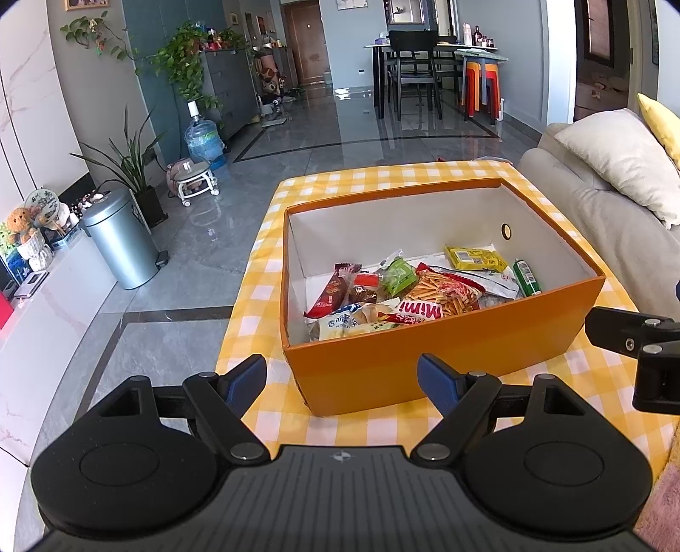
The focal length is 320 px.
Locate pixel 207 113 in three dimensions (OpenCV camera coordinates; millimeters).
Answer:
(-1117, -1409, 2177)

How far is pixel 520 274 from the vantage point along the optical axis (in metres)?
0.35

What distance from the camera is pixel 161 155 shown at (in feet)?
6.40

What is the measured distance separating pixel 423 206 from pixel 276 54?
544.1cm

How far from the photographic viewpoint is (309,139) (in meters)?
2.40

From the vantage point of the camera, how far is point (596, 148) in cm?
54.1

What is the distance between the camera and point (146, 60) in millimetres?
1523

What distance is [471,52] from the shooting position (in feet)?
6.37

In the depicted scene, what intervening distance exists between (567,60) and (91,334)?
320.2 cm

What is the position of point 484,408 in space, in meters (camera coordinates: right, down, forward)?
(0.039, 0.034, 0.076)

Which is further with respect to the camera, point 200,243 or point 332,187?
point 200,243

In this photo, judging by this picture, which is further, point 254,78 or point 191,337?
point 254,78

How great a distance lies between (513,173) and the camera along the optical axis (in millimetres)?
635

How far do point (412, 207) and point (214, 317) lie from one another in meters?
0.82

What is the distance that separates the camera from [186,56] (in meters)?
1.80

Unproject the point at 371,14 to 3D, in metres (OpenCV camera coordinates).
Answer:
(0.403, -3.797, 3.244)

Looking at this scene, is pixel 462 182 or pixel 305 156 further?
pixel 305 156

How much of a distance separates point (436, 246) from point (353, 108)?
10.834 ft

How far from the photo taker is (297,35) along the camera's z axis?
426.5 centimetres

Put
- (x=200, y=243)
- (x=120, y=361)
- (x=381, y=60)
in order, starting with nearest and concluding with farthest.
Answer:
(x=120, y=361) < (x=200, y=243) < (x=381, y=60)

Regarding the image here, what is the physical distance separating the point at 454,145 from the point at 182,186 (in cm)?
181.8

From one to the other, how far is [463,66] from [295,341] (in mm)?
2883

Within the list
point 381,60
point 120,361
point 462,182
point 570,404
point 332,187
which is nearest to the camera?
point 570,404
